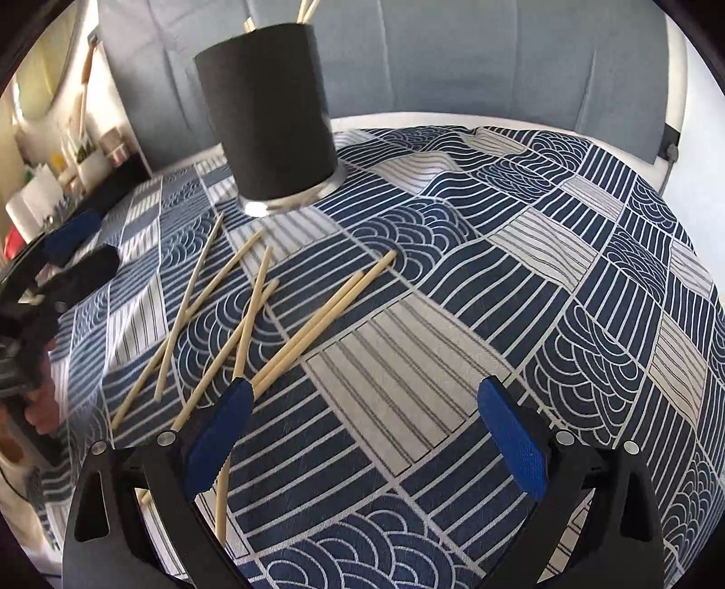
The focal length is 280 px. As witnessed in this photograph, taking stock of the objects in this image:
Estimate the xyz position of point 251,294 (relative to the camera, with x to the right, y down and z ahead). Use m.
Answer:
(-0.071, -0.004, 0.171)

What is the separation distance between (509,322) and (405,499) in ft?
0.339

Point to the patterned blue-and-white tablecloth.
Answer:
(520, 281)

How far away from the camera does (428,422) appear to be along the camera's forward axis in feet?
0.365

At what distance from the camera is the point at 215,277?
0.182 meters

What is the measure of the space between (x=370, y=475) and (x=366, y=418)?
0.085 ft

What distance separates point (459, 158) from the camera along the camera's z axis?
0.260 meters

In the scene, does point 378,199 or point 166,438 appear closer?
point 166,438

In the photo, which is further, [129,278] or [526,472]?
[129,278]

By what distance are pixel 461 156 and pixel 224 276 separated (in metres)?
0.266

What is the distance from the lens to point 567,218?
0.188 m

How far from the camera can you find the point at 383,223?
200 mm

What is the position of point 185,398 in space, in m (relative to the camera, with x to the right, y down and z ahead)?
(-0.100, 0.055, 0.128)

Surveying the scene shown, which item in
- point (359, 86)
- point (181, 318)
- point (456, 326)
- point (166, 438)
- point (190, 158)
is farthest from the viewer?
point (190, 158)

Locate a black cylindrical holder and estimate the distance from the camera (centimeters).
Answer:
(267, 113), 16.8 centimeters

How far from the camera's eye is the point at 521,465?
66 mm

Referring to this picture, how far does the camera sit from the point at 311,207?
0.745ft

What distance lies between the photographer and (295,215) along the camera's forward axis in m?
0.222

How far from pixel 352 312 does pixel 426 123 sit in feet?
1.225
